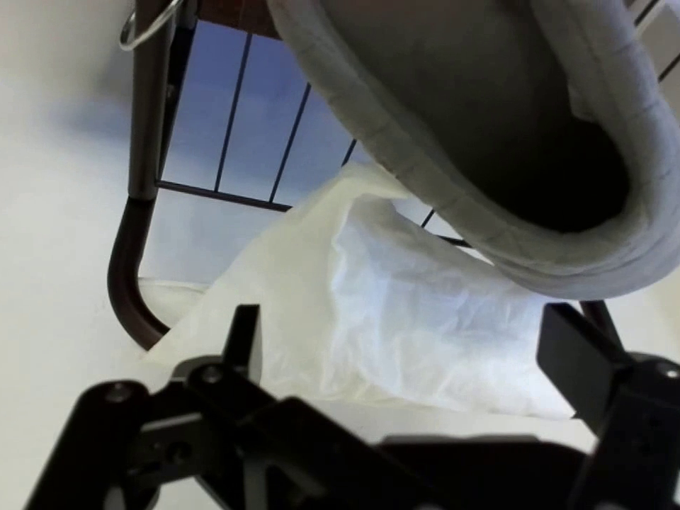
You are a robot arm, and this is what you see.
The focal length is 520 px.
Query: Identify the one closer to the camera: the point at (x=361, y=416) or the point at (x=208, y=203).
Result: point at (x=361, y=416)
Query: Between the point at (x=383, y=123) and the point at (x=37, y=324), what's the distance (millimetres)? Just the number.
Result: 474
Query: Quick one: depth of the point at (x=331, y=77) (millimetres)? Just the number.
Result: 178
